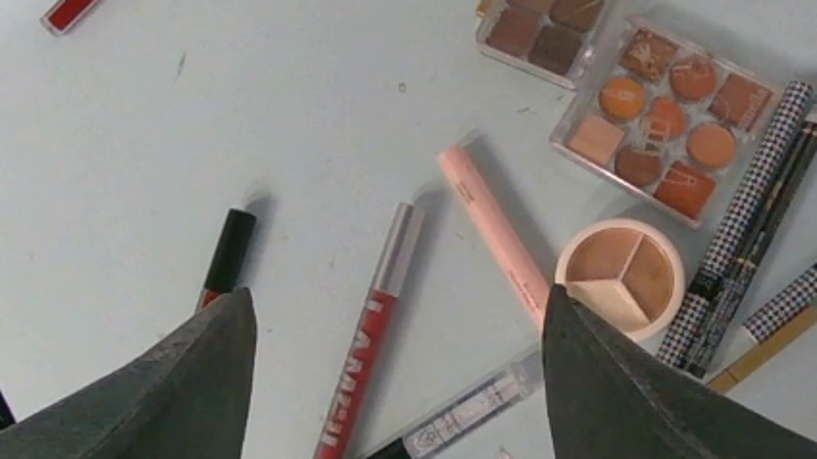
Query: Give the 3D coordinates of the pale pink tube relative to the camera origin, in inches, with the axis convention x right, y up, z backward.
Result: (1.2, 0.5, -13.8)
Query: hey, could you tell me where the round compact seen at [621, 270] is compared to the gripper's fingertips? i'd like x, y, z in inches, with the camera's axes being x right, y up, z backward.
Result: (3.4, -0.1, -7.0)
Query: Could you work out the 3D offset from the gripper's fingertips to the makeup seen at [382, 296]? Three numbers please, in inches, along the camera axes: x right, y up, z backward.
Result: (-0.3, -0.6, -7.9)
